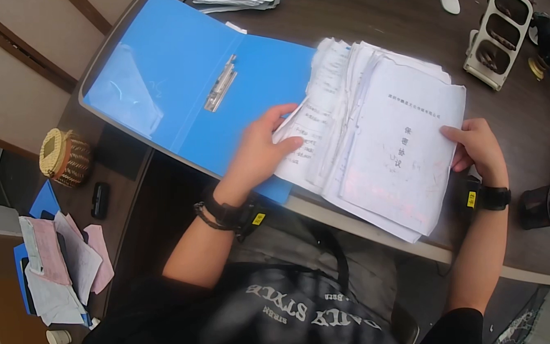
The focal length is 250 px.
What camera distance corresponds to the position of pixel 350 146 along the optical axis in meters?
0.401

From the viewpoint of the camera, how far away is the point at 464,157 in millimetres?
362

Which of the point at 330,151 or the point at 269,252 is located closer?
the point at 330,151

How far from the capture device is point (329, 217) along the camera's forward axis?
0.412 m

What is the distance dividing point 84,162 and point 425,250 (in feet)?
2.947

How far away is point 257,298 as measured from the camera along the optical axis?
0.318 metres

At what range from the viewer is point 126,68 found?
0.449 m

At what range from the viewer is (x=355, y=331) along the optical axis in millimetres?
291

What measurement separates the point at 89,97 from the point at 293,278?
55.2 centimetres

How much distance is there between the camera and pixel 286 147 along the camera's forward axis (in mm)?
386

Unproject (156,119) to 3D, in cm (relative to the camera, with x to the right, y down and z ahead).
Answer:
(-24.4, -10.5, 47.1)

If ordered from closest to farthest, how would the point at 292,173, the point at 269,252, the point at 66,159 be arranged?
the point at 292,173, the point at 269,252, the point at 66,159

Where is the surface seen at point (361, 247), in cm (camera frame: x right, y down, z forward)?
(19.5, 17.1, 53.0)

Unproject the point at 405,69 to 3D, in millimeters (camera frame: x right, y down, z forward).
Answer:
(261, -199, 422)

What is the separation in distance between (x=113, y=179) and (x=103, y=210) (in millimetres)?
107

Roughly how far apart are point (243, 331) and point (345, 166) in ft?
0.929

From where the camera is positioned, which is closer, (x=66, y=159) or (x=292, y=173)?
(x=292, y=173)

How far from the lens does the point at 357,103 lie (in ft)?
1.381

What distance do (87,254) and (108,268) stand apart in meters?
0.101

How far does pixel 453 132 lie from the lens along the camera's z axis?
348 millimetres

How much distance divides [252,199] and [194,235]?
10.5 centimetres

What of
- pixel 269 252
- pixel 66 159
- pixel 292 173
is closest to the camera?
pixel 292 173
